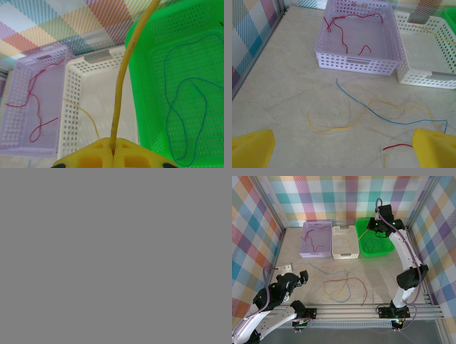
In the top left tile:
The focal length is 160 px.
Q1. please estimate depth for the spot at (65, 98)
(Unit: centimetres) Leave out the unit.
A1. 43.6

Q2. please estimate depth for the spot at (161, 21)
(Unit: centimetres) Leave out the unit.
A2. 38.1

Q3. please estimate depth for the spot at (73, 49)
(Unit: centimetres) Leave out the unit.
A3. 57.3

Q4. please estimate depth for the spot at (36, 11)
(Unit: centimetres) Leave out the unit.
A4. 40.7

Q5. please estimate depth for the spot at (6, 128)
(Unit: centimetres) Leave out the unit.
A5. 52.0

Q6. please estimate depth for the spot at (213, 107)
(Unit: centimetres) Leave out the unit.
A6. 34.1

